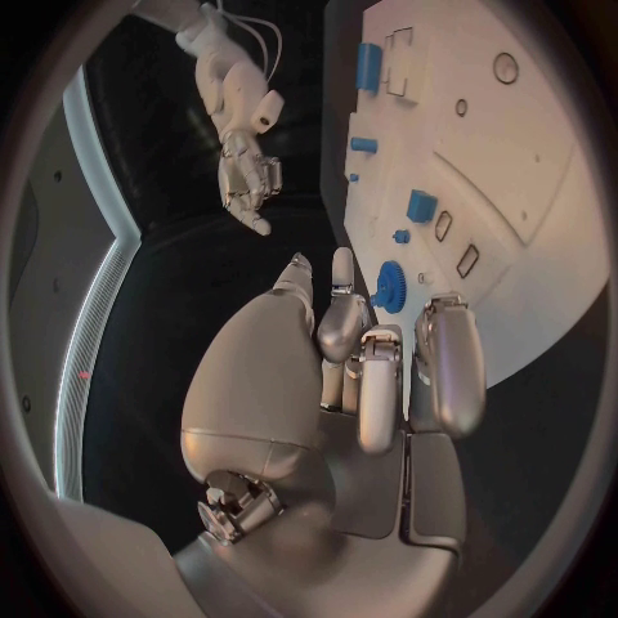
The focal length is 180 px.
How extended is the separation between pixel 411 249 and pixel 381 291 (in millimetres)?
68

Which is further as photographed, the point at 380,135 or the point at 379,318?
the point at 379,318

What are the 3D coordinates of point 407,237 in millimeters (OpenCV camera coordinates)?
(117, -71, 190)

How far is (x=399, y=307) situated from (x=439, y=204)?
11.9 cm

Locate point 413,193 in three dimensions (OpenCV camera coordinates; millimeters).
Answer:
(92, -84, 130)

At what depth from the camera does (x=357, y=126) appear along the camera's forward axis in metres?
0.246

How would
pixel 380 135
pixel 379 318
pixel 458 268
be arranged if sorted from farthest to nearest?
pixel 379 318 > pixel 380 135 > pixel 458 268

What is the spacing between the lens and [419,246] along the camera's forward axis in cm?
17.4

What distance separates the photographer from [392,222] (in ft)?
0.729

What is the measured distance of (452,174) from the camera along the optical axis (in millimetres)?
103

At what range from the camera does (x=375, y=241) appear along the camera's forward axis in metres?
0.279

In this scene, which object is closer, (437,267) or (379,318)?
(437,267)

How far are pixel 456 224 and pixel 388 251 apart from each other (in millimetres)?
136

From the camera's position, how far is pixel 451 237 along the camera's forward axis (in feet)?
0.390

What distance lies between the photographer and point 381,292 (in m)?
0.242

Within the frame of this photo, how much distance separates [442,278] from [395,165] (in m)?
0.129

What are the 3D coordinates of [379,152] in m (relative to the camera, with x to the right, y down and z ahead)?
(0.098, -0.182, 0.204)

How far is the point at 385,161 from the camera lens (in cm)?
19.7

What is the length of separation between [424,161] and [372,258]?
0.168m

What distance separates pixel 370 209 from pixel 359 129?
0.121 m

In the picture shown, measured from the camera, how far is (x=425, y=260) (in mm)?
166

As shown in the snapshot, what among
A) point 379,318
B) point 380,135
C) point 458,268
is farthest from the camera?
point 379,318
